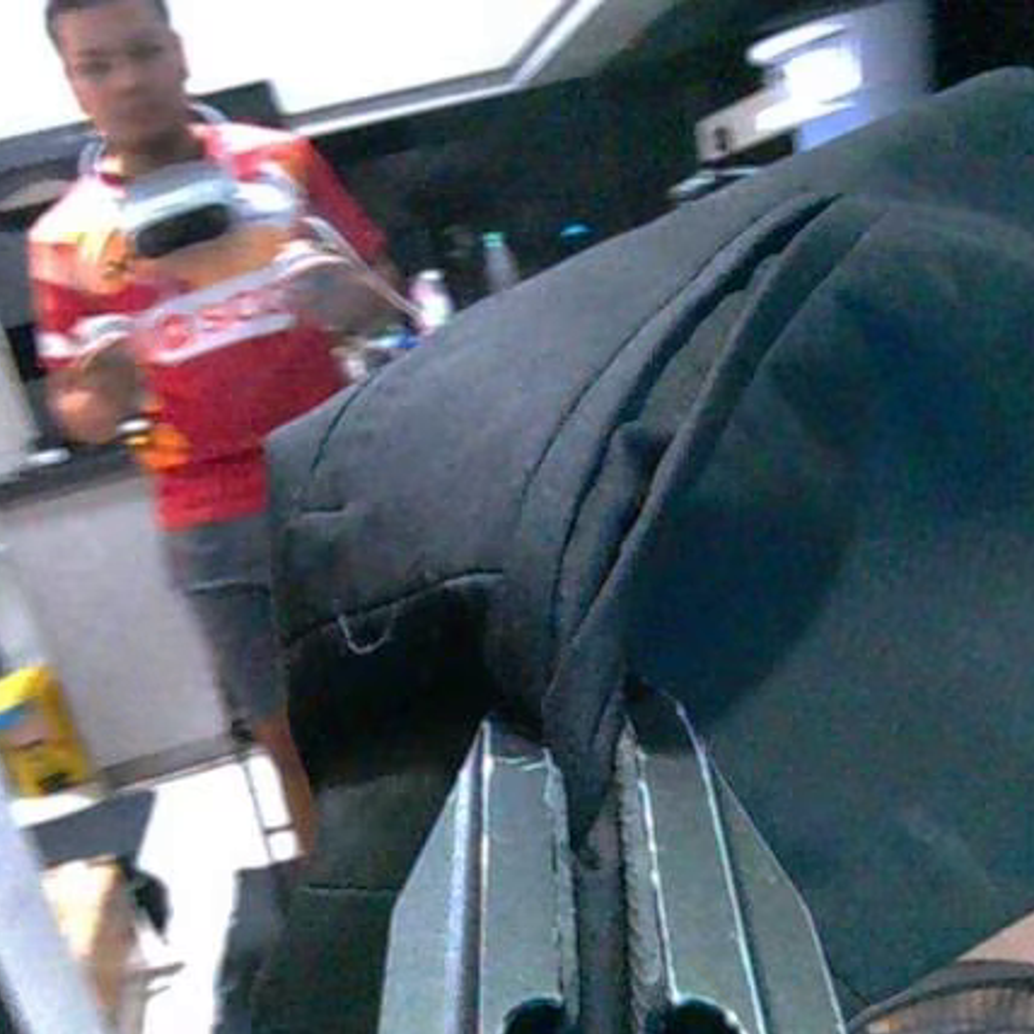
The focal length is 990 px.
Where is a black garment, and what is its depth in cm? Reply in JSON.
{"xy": [839, 457], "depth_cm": 11.3}
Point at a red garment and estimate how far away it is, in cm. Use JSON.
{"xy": [233, 363], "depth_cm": 133.4}
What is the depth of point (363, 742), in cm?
11.6
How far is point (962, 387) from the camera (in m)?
0.118
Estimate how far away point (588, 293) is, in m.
0.133
